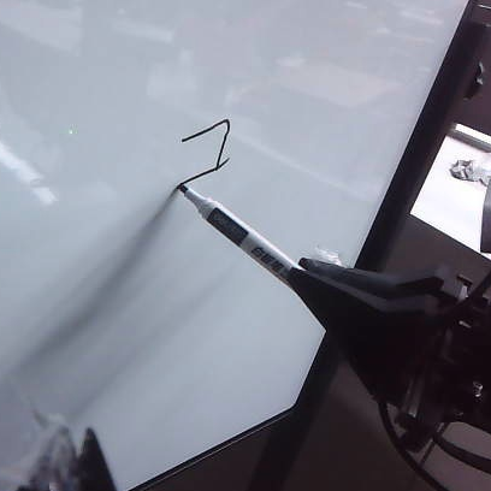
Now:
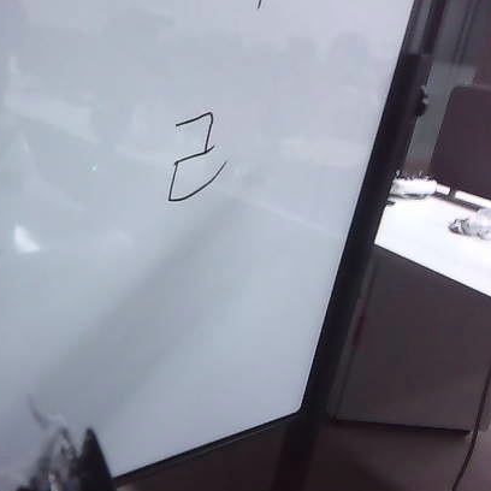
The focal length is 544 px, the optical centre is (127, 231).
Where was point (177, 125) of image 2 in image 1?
[184, 140]
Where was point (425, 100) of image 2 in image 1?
[479, 79]
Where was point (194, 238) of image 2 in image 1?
[197, 265]
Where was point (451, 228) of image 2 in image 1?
[453, 172]
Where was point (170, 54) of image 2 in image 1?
[179, 51]
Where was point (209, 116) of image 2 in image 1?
[226, 123]
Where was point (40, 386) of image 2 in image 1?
[11, 450]
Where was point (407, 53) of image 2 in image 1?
[469, 20]
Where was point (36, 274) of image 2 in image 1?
[1, 341]
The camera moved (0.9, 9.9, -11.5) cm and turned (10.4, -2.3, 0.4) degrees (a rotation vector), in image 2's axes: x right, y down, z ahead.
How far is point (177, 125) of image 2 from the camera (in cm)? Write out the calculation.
Match in image 1: (184, 140)
Lens distortion: small
Corrected for the turn = (184, 140) rotated by (-10.4, 2.3, -0.4) degrees = (205, 239)
Parallax in y = 239 - 125 = 114 px
Pixels from centre = 239 - 231 = 8 px
Depth = (focal length * move down - pixels from centre * move ahead) / parallax = (544 * 9.9 - 8 * (-11.5)) / 114 = (5385.6 - (-92)) / 114 = 5477.6 / 114 = 48.0 cm
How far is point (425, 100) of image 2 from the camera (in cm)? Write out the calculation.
Match in image 1: (479, 79)
Lens distortion: small
Corrected for the turn = (479, 79) rotated by (-10.4, 2.3, -0.4) degrees = (497, 176)
Parallax in y = 176 - 100 = 76 px
Pixels from centre = 176 - 231 = -55 px
Depth = (focal length * move down - pixels from centre * move ahead) / parallax = (544 * 9.9 - (-55) * (-11.5)) / 76 = (5385.6 - 632.5) / 76 = 4753.1 / 76 = 62.5 cm
